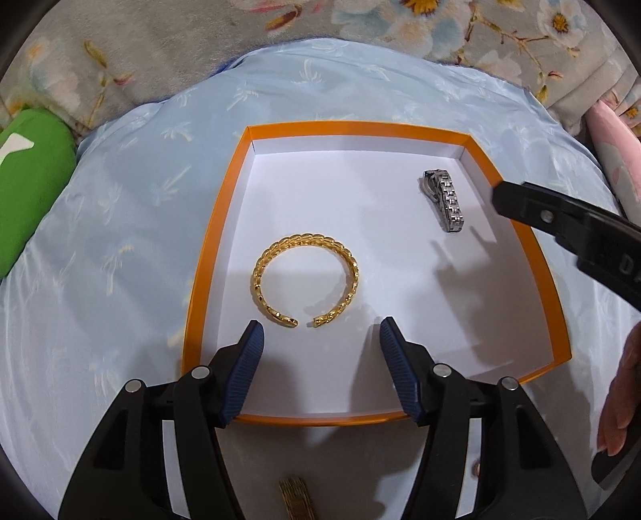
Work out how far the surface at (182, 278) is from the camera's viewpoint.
141 mm

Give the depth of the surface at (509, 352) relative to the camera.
112 mm

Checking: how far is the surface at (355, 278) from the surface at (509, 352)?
112 mm

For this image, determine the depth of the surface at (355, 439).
96 mm

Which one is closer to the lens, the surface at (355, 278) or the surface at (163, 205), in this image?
The surface at (355, 278)

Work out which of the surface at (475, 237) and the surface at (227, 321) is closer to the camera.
The surface at (227, 321)

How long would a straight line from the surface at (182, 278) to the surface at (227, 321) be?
45 mm

